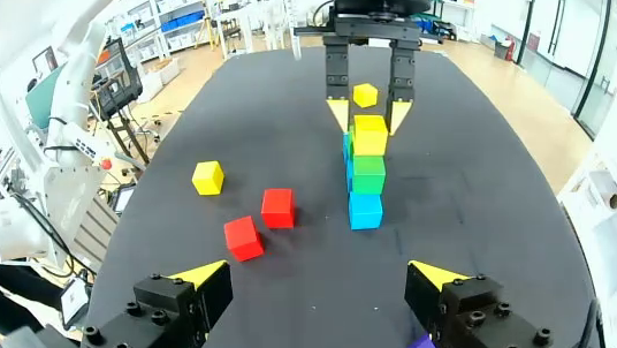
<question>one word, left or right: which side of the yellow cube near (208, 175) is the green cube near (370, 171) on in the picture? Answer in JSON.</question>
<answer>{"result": "right"}</answer>
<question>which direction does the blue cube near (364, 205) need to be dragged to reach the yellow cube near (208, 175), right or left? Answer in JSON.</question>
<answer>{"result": "left"}</answer>
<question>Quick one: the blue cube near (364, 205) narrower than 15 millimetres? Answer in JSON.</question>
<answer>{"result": false}</answer>
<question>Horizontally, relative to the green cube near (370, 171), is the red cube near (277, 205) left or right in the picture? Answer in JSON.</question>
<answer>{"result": "left"}</answer>
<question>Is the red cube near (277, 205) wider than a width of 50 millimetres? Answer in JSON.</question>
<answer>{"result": false}</answer>
